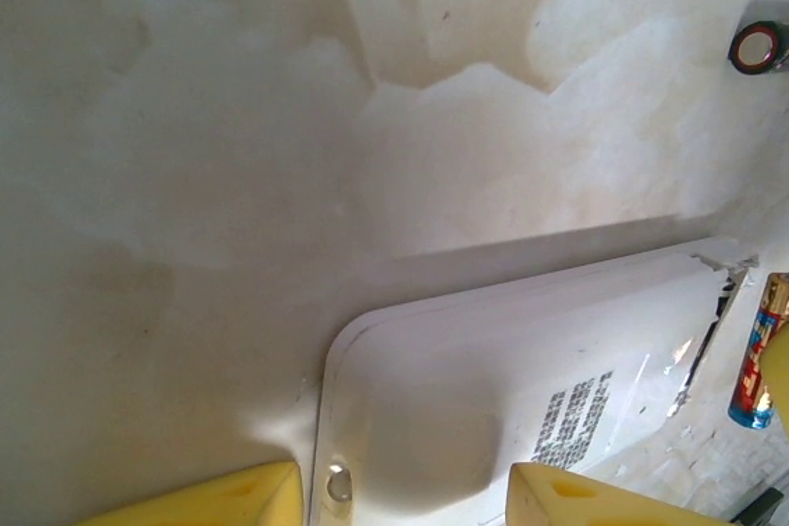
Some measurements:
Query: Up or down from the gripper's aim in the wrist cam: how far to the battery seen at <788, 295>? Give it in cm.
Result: 1.2 up
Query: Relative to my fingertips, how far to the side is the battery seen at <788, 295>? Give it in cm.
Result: 9.4 right
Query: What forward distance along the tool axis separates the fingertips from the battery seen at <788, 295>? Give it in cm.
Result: 5.0
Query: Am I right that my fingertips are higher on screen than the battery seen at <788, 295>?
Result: no
